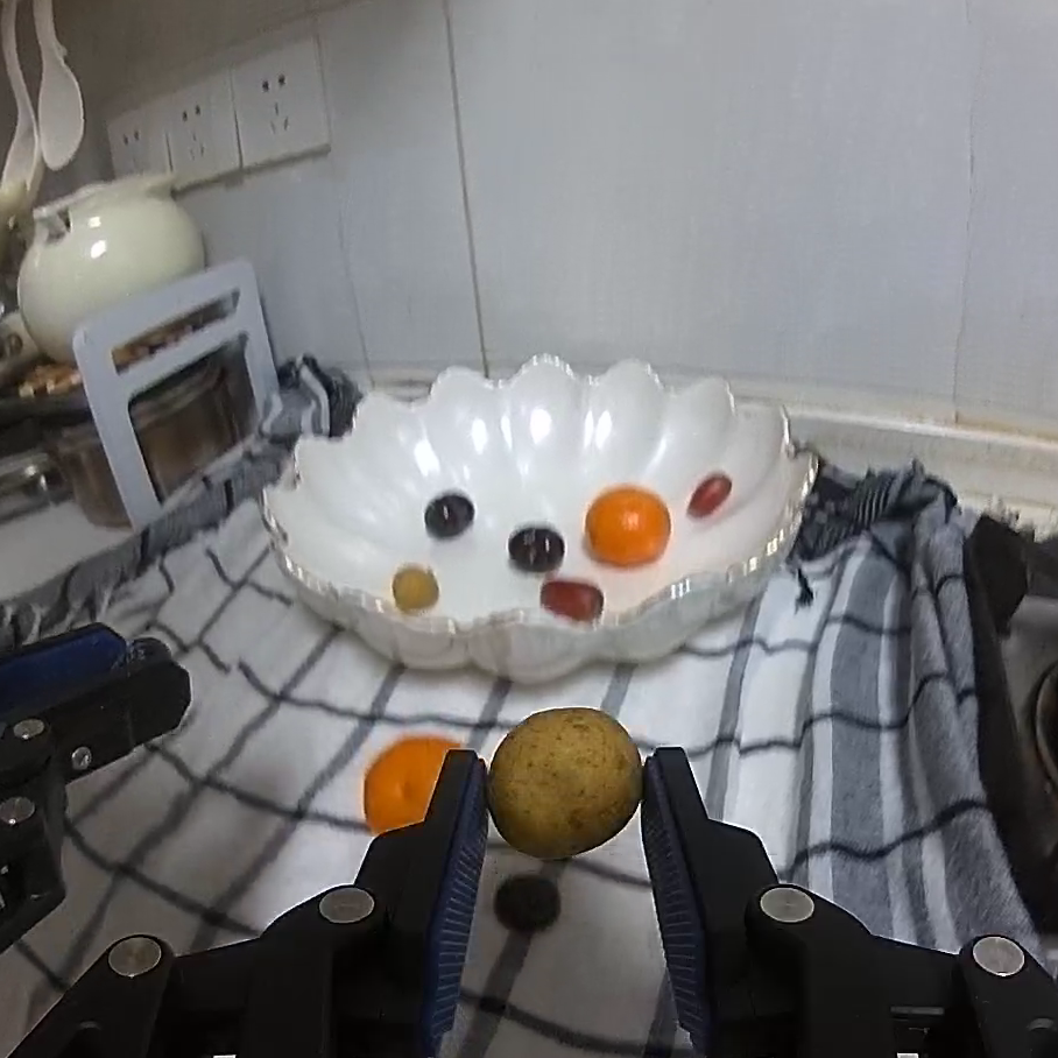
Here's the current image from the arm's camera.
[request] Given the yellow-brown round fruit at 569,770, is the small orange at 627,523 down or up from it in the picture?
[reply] Up
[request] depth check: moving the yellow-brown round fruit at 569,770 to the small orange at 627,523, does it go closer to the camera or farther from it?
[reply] Farther
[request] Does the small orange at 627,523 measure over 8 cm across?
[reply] No
